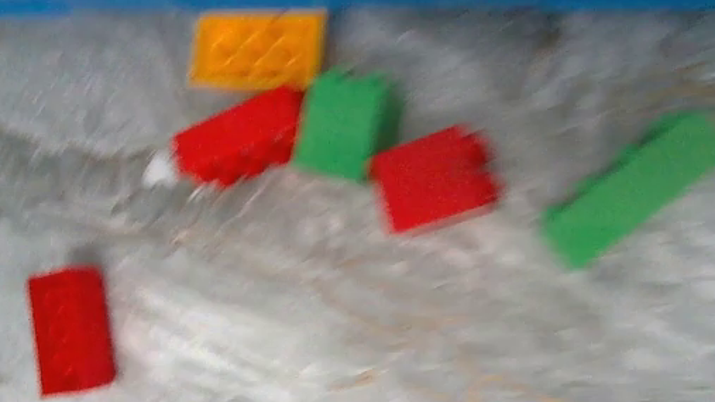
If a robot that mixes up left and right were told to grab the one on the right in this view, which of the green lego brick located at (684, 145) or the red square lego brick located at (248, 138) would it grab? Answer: the red square lego brick
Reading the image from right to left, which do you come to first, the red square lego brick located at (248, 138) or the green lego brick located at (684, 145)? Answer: the green lego brick
